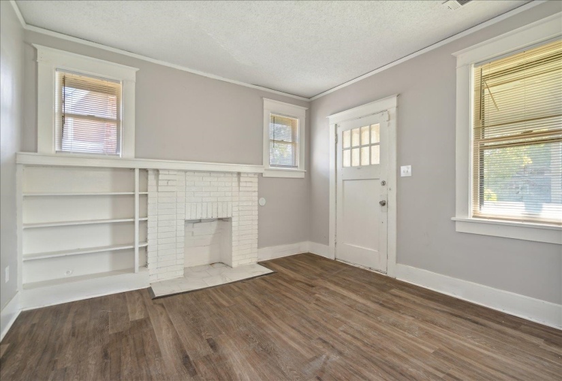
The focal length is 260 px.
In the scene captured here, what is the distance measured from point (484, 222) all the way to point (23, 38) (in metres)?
5.07

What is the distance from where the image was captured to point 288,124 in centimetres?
479

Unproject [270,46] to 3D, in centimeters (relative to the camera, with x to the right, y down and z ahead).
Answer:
(-13, -170, 311)

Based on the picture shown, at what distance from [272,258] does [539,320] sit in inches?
127

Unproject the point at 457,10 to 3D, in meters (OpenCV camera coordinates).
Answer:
(1.66, -1.70, 2.49)

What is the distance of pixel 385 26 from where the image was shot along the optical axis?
273 centimetres

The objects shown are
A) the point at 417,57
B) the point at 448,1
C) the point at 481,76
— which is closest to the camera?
the point at 448,1

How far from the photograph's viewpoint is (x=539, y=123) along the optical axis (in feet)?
7.91

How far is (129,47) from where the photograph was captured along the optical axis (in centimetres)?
316

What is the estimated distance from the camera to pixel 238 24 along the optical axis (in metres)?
2.70

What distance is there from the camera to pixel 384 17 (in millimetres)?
2572

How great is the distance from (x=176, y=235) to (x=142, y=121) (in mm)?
1526

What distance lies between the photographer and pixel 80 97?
3037 mm

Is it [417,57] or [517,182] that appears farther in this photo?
[417,57]

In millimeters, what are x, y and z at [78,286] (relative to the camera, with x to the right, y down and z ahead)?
(-2157, 1028, 2814)

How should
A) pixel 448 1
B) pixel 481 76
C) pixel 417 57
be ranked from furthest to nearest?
pixel 417 57 → pixel 481 76 → pixel 448 1

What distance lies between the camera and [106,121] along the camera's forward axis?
315cm

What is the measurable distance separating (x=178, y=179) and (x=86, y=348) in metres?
2.03

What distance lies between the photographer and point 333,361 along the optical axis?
6.07 ft

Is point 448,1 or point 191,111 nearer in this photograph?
point 448,1

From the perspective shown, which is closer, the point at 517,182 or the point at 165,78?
the point at 517,182

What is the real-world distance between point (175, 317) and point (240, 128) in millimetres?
2787

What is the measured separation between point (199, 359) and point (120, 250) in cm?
199
